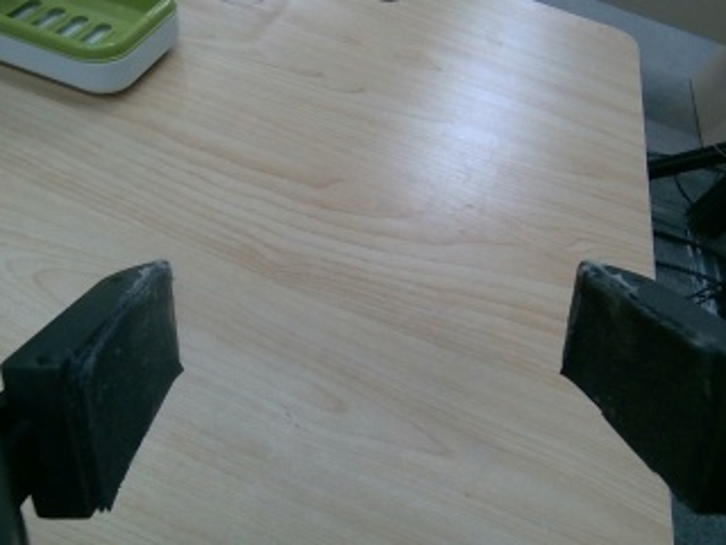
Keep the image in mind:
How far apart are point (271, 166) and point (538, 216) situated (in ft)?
0.550

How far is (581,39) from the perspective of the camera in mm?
462

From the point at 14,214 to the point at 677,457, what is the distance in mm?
283

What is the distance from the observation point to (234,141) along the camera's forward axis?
0.300 metres

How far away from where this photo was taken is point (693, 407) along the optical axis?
0.071 m

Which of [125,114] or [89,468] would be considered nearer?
[89,468]

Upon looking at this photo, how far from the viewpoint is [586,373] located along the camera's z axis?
0.308ft

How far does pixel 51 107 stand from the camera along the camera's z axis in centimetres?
28.7

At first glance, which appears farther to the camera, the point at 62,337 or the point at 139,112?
the point at 139,112

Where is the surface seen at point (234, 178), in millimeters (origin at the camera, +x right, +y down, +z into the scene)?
(-74, -54, 282)

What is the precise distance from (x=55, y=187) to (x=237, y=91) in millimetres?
132

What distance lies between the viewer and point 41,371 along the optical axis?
0.197ft

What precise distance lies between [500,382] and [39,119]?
0.970 feet

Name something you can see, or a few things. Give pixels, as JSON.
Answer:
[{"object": "green tray", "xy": [57, 35]}]

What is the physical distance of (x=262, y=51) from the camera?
36.1 centimetres

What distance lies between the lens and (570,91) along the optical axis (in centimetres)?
40.4

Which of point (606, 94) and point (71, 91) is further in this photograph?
point (606, 94)

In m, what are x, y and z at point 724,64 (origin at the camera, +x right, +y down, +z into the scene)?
(1.249, -0.719, 1.742)
